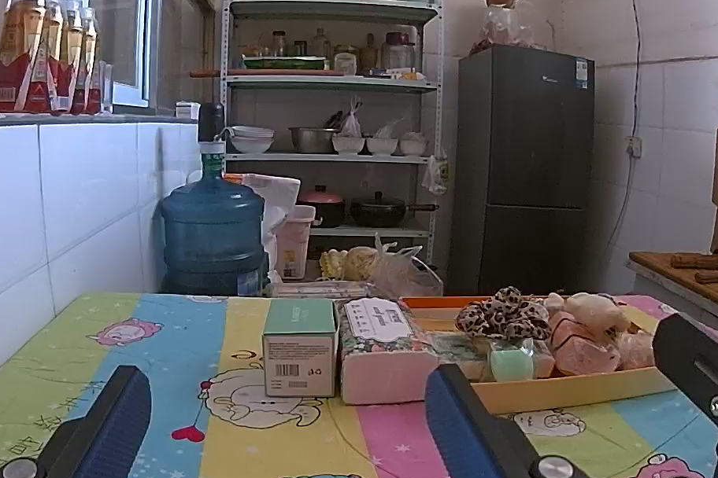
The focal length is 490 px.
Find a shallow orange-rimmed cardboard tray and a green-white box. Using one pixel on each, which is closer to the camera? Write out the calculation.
Shallow orange-rimmed cardboard tray: at (434, 314), depth ≈ 60.2 cm
Green-white box: at (297, 343), depth ≈ 42.1 cm
Comparison: 42.1 < 60.2
Closer: green-white box
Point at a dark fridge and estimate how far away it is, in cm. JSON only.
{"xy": [525, 101], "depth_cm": 188.1}
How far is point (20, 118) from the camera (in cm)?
51.1
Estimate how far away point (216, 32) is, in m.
2.337
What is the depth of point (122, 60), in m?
1.163
